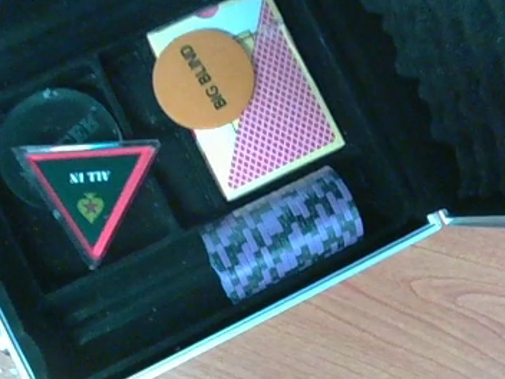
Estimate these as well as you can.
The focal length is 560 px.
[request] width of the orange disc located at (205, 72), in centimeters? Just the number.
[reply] 4.8
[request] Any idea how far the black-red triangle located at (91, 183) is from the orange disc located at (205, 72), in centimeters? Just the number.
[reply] 7.7
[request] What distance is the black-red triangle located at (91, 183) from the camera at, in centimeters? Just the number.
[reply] 27.2
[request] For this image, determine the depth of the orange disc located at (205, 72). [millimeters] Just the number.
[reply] 270
